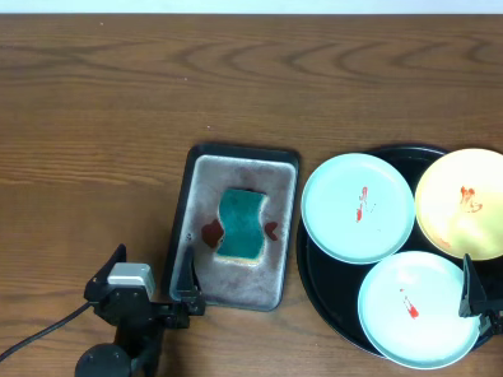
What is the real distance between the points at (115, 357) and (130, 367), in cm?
1.9
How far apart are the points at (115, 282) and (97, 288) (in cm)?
5.6
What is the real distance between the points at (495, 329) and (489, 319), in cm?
2.7
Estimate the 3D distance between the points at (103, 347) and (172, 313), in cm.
9.9
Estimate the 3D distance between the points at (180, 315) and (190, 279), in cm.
4.5
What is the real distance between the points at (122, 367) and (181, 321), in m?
0.122
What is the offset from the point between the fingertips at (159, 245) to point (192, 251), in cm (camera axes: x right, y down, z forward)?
4.6, 0.7, -1.6
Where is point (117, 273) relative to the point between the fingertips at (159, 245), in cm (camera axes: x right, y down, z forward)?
-5.4, 3.6, -0.1
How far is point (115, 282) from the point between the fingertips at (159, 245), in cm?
7.4
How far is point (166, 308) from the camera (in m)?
0.690
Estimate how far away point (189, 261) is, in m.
0.725
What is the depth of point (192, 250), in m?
0.739
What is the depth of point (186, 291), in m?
0.691
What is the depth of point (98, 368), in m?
0.592
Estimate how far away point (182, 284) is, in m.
0.698
